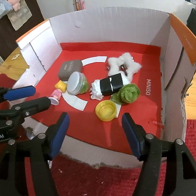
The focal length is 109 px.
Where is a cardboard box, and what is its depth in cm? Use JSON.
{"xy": [113, 26], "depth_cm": 19.7}
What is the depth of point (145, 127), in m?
0.13
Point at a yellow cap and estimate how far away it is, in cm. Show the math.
Location: (106, 110)
Endpoints: (95, 112), (116, 109)
Apparent size = sqrt((116 - 95)^2 + (112 - 109)^2) = 21 px
Real size: about 3.1 cm
Depth = focal length * real size / apparent size = 109 * 3.1 / 21 = 16.1 cm
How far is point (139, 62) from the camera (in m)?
0.21
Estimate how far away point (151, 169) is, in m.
0.04
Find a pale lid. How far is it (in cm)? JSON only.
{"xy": [75, 83], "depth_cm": 17.4}
